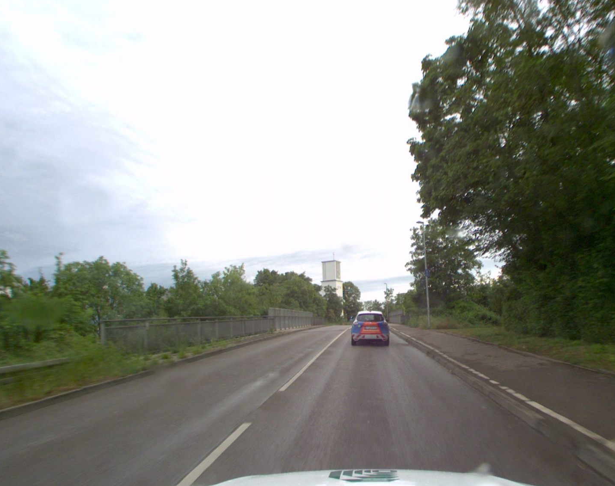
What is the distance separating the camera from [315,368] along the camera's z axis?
10645mm

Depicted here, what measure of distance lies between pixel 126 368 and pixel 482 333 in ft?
44.6

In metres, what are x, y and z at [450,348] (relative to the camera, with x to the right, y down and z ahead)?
(5.02, 3.61, 13.82)

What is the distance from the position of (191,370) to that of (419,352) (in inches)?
310

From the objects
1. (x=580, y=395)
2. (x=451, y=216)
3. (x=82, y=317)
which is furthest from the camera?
(x=451, y=216)

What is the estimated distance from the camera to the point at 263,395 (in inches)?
286

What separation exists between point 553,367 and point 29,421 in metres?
9.59

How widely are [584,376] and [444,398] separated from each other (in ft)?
9.58

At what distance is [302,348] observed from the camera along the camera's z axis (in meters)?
16.8

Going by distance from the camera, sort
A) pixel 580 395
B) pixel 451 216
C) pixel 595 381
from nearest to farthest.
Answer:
pixel 580 395
pixel 595 381
pixel 451 216

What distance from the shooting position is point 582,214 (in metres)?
12.6

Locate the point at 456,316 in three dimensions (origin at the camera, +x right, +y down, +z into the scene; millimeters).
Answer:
(12402, 5925, 32997)

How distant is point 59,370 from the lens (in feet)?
29.0

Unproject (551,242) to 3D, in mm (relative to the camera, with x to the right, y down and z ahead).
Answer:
(7439, -47, 12080)

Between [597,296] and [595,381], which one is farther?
[597,296]

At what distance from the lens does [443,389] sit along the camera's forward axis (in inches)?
289

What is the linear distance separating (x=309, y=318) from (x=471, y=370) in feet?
148

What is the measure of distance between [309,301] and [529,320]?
50.6m

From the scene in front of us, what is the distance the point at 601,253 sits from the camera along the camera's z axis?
10146mm

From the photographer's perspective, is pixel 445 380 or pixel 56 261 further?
pixel 56 261

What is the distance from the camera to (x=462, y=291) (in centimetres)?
4158

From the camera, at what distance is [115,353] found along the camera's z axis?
34.6 feet

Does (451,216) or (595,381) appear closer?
(595,381)
